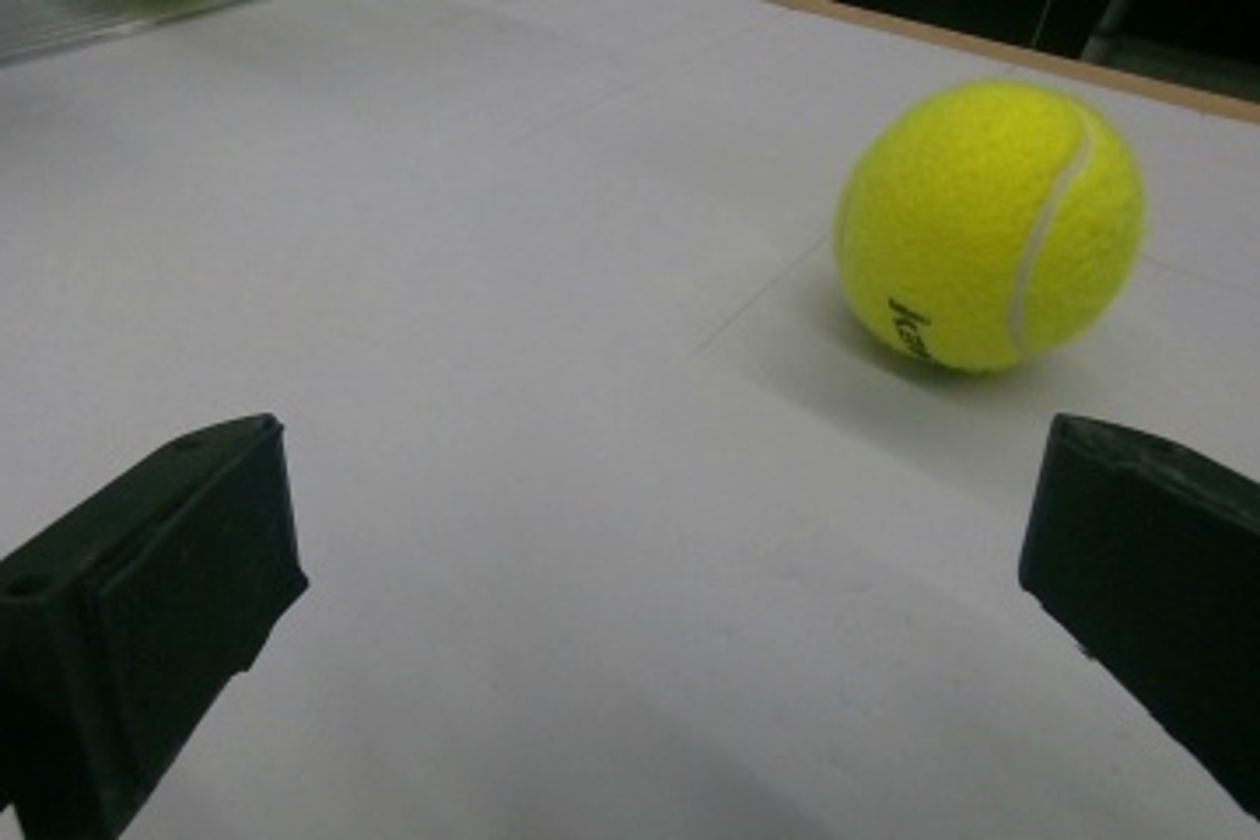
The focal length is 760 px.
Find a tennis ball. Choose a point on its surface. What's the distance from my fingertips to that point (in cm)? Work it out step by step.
Where the fingertips would meet: at (653, 463), depth ≈ 11.2 cm
Tennis ball: at (988, 204), depth ≈ 15.3 cm
Ahead = object depth - fingertip depth = 15.3 - 11.2 = 4.1 cm
Right of the fingertips ≈ 7.1 cm
Down from the fingertips ≈ -5.0 cm
Total distance = √(ahead² + right² + down²) = √(4.1² + 7.1² + (-5.0)²) = 9.6 cm
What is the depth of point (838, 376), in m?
0.19
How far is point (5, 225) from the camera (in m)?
0.23
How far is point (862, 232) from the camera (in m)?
0.17
